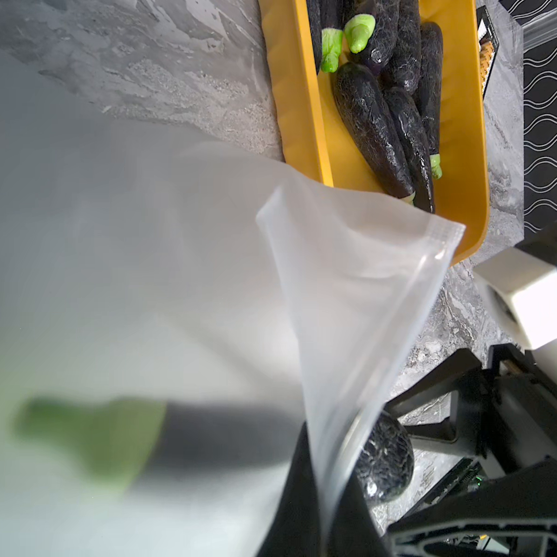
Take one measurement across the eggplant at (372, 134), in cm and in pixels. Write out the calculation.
Actual size ≈ 3.9 cm
Edge pixels: (355, 142), (394, 126)
Apparent size = √((394 − 355)² + (142 − 126)²) = 42 px
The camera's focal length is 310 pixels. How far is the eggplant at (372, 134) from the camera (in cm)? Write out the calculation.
Depth = focal length × actual size / apparent size = 310 × 3.9 / 42 = 28.8 cm
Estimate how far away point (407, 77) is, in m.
0.314
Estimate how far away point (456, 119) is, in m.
0.359
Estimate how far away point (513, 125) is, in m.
0.602
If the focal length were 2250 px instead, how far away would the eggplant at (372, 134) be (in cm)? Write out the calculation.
Depth = focal length × actual size / apparent size = 2250 × 3.9 / 42 = 208.9 cm
